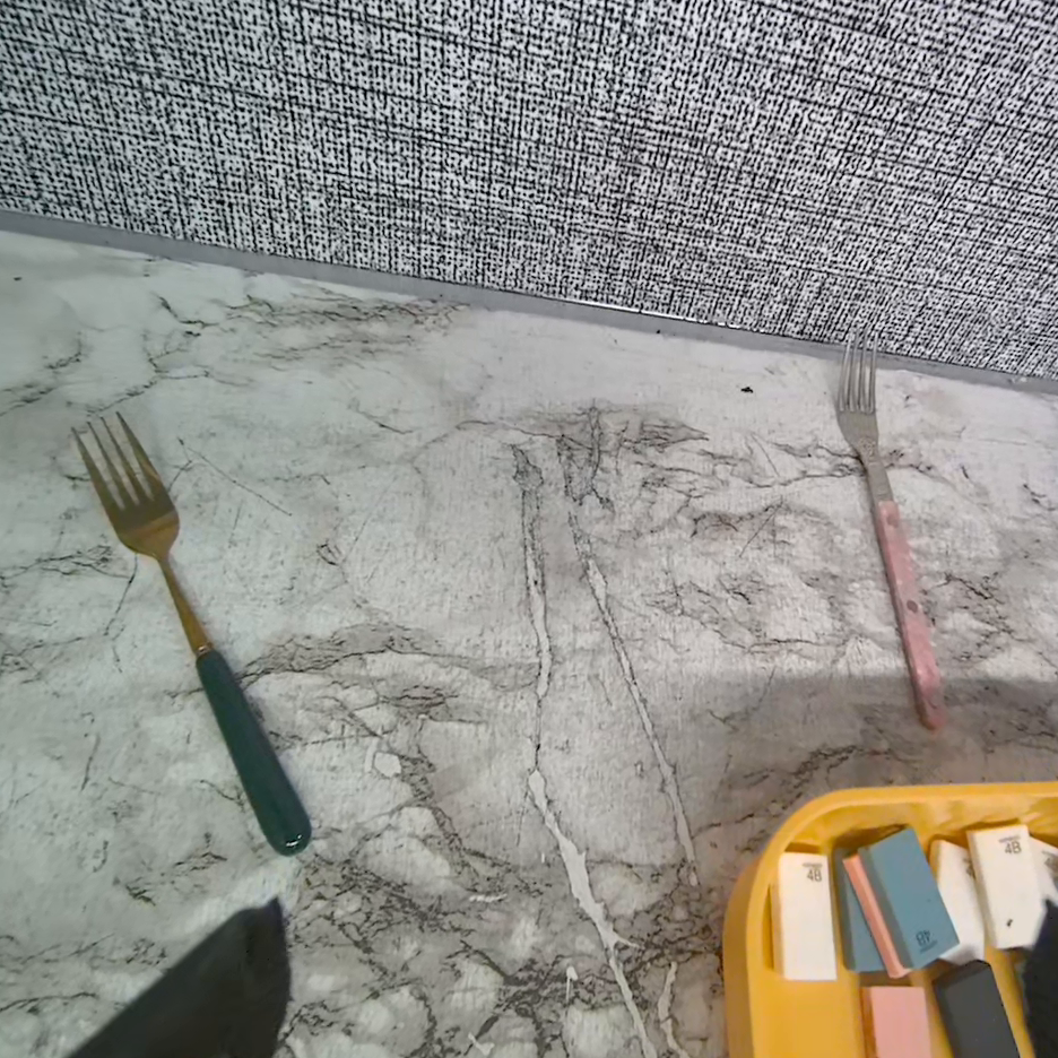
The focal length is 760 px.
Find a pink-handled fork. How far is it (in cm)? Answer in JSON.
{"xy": [900, 575], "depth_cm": 39.6}
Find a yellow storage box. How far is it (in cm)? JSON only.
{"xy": [747, 1056], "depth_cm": 25.1}
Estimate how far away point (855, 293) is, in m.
0.462
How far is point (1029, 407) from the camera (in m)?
0.478
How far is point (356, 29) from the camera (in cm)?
33.7
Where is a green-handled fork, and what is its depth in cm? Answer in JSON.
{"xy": [201, 632], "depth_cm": 30.7}
